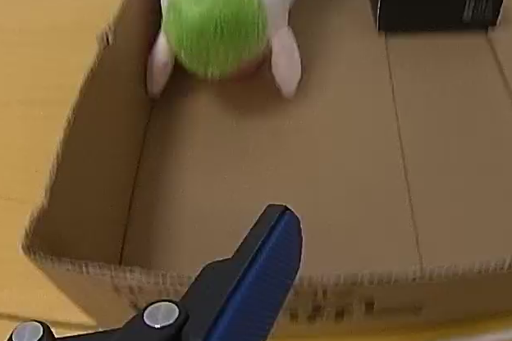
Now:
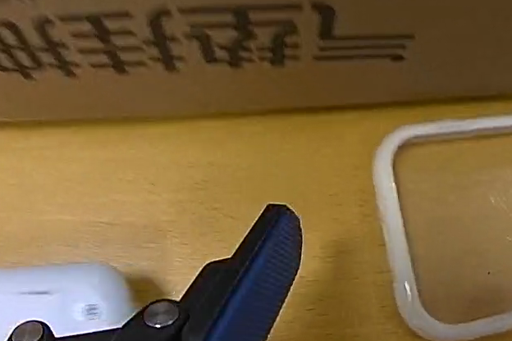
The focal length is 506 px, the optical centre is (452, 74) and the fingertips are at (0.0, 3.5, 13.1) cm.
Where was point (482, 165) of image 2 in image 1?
out of view
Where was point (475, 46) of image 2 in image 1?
[470, 303]
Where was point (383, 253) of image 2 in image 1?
out of view
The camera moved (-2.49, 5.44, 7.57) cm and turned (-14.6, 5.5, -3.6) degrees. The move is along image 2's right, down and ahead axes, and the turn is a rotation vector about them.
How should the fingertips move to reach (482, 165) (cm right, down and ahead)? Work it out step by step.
Match in image 1: out of view, so can't triangulate
Depth by eye ≈ 18.3 cm
Right of the camera = (x - centre x) × depth / focal length = (482 - 452) × 18.3 / 506 = 1.1 cm
Down from the camera = (y - centre y) × depth / focal length = (165 - 74) × 18.3 / 506 = 3.3 cm
From the fingertips = (right, down, depth) - fingertips = (1.1, 3.3, 18.3) - (0.0, 3.5, 13.1) = (1.1, -0.2, 5.2) cm
Between the fingers? no
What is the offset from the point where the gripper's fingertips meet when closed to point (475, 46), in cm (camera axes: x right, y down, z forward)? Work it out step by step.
Match in image 1: (470, 303)
Lens distortion: too large to triangulate
Depth by eye ≈ 15.5 cm
Right of the camera = (x - centre x) × depth / focal length = (475 - 452) × 15.5 / 506 = 0.7 cm
Down from the camera = (y - centre y) × depth / focal length = (46 - 74) × 15.5 / 506 = -0.9 cm
From the fingertips = (right, down, depth) - fingertips = (0.7, -0.9, 15.5) - (0.0, 3.5, 13.1) = (0.7, -4.4, 2.4) cm
Between the fingers? no
